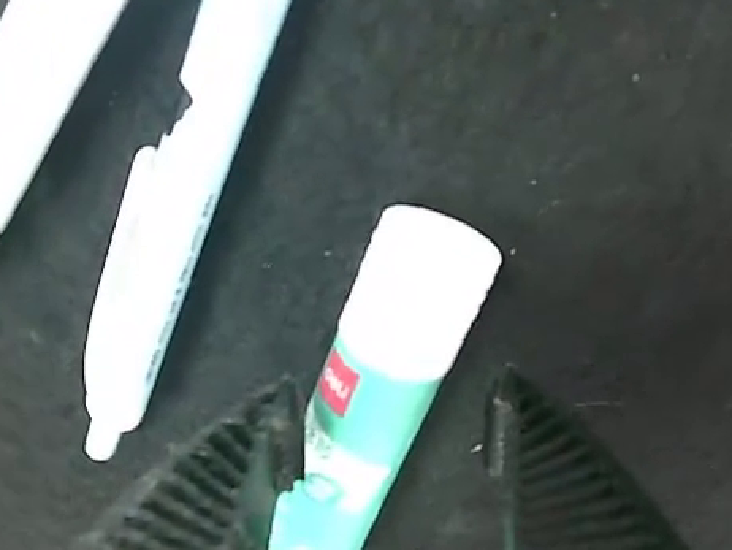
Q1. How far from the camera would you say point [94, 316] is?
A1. about 0.134 metres

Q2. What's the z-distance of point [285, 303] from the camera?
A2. about 0.130 metres

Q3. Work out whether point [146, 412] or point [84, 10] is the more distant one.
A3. point [146, 412]

